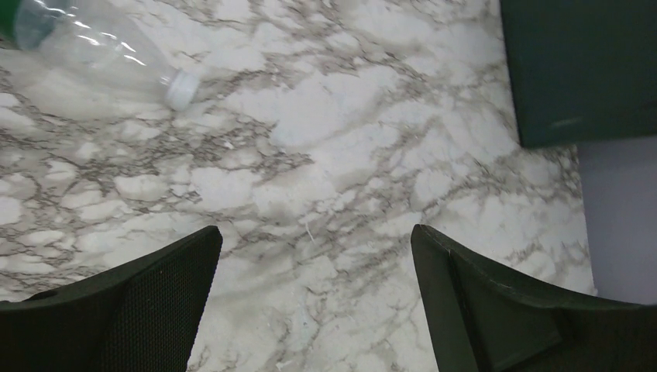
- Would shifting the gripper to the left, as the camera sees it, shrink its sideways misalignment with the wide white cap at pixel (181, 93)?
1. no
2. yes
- 2
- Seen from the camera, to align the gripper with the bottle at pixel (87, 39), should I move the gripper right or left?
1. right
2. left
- 2
